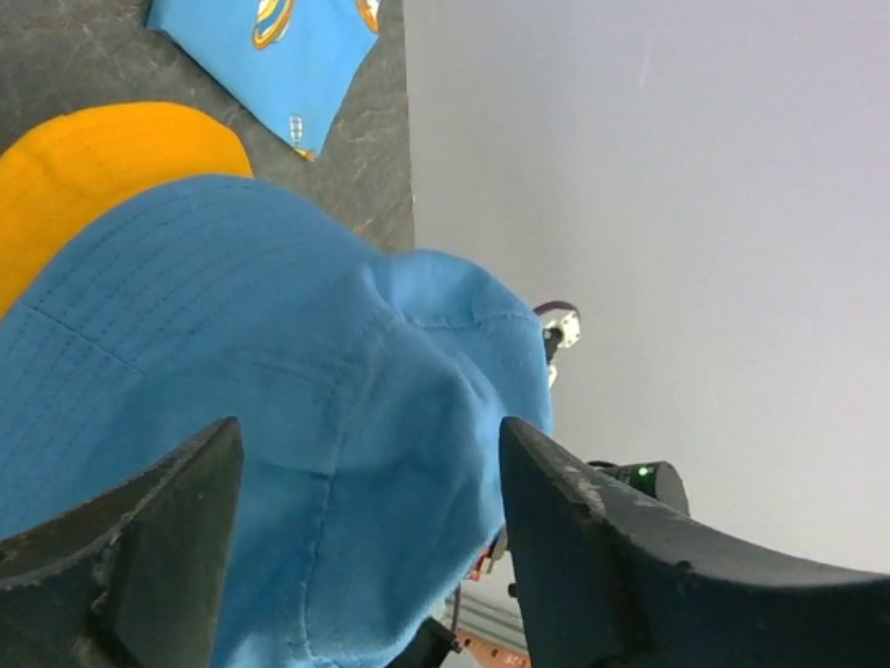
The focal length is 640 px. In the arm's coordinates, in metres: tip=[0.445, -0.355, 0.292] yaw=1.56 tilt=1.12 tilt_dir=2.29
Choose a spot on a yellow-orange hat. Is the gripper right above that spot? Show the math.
Yellow-orange hat: at (26, 227)
Spot straight below the gripper: (128, 368)
Gap right in the image: about 0.001 m
Gap up in the image: about 0.042 m
Image right, in the arm's axes = (cos(yaw), sin(yaw)) = (cos(1.56), sin(1.56)) = (0.011, 1.000)
Image up, in the arm's axes = (-sin(yaw), cos(yaw)) = (-1.000, 0.011)
Move = gap right * image right + gap up * image up = 0.001 * (0.011, 1.000) + 0.042 * (-1.000, 0.011) = (-0.042, 0.001) m
New position = tip + move = (0.445, -0.355) + (-0.042, 0.001) = (0.403, -0.354) m
Length of the move = sqrt((-0.042)^2 + 0.001^2) = 0.042 m
Lined up (within 0.02 m)? 0.042 >= 0.02, so no
